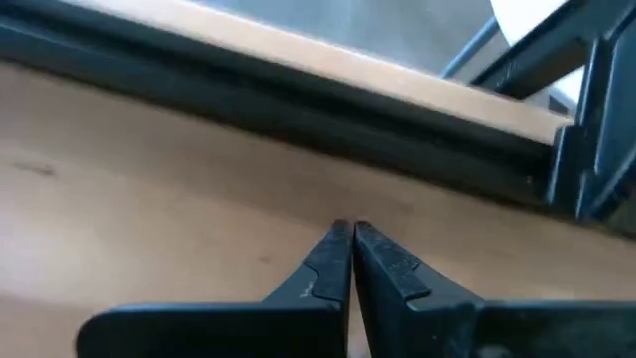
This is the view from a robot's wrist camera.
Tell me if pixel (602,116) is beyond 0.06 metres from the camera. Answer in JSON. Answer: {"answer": true}
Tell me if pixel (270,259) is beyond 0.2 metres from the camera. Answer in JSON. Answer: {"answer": false}
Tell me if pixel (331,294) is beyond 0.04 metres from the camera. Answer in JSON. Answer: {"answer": true}
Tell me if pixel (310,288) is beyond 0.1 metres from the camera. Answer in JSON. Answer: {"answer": false}
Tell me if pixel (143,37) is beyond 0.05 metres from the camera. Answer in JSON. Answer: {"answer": true}
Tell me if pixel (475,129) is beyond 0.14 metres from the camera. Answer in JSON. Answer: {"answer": false}
